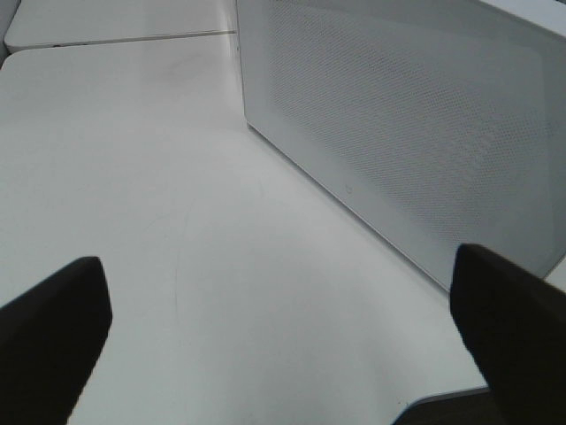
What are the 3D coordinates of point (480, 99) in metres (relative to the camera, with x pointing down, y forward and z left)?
(-0.057, 0.269, -0.122)

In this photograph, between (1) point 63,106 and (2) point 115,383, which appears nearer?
(2) point 115,383

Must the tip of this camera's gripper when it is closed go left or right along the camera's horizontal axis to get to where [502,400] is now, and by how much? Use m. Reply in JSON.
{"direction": "right", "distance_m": 0.051}

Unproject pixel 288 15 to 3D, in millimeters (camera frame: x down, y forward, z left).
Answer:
(-152, 375, -6)

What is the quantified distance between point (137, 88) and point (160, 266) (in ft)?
0.949

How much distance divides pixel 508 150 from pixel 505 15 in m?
0.080

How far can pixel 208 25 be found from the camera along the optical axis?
70.3cm

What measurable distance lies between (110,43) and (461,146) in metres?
0.570

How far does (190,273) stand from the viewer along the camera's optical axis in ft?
1.348

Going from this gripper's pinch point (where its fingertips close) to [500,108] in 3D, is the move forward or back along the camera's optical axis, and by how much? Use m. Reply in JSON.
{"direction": "forward", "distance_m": 0.141}

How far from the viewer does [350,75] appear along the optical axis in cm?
35.0

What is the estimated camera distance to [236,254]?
1.389 feet

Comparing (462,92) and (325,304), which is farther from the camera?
(325,304)

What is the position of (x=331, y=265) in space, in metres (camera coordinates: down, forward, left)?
(0.068, 0.415, -0.047)

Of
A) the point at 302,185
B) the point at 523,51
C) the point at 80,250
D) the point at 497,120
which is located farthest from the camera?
the point at 302,185

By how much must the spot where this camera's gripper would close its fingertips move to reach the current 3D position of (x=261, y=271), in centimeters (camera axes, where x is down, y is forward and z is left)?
(4.2, 29.1, 1.9)

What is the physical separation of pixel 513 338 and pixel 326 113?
12.63 inches

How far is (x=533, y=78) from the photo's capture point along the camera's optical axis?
0.237 meters

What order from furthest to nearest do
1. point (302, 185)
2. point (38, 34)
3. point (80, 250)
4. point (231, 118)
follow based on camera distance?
point (38, 34)
point (231, 118)
point (302, 185)
point (80, 250)

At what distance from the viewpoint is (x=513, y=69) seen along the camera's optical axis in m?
0.244

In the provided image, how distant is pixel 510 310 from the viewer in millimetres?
96

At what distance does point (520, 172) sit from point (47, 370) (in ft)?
0.888

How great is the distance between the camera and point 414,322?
377mm

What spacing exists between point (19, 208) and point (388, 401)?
0.405m

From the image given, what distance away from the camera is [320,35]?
1.167 ft

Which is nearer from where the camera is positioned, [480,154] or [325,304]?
[480,154]

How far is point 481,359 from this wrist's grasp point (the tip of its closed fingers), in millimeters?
52
